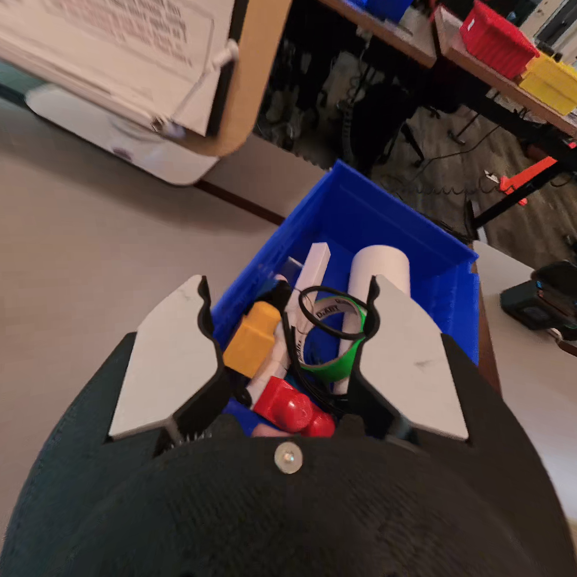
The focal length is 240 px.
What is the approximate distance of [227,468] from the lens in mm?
48

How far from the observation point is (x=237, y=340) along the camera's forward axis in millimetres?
196

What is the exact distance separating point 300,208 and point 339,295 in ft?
0.321

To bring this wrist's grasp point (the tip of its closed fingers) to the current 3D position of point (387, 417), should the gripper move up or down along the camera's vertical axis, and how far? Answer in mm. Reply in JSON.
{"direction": "down", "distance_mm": 42}

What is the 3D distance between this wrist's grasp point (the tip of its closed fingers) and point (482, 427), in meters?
0.106

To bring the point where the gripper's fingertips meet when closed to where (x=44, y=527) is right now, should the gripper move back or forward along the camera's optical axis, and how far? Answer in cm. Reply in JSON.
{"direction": "back", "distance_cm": 10.1}

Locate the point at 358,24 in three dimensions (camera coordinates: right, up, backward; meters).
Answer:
(0.294, 1.104, -1.013)

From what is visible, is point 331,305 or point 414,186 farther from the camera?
point 414,186

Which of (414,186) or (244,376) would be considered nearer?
(244,376)

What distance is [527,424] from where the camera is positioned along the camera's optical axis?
0.314m

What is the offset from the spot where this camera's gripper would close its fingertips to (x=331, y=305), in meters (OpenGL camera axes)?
(0.048, -0.027, -0.125)

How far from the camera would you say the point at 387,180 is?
185.5cm

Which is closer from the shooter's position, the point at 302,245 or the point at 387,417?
the point at 387,417

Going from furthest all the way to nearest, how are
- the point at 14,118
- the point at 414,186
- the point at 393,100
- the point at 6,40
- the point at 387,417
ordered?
the point at 414,186
the point at 393,100
the point at 14,118
the point at 6,40
the point at 387,417

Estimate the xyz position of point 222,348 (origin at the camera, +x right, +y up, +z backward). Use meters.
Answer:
(-0.060, -0.054, -0.221)

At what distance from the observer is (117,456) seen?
0.176 ft

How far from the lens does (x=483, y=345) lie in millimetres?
370

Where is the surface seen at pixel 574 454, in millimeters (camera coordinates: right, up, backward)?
(375, -218, -318)

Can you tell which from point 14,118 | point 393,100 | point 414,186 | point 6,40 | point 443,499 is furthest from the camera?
point 414,186

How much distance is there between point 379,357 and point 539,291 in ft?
1.508

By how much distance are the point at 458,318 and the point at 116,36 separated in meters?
0.408

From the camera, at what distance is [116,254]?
261 mm

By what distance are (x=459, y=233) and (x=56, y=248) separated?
226.3 centimetres

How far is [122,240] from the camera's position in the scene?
0.270m

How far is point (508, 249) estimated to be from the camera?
199.0 centimetres

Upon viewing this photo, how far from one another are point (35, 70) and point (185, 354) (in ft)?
0.991

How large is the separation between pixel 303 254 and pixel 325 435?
221 mm
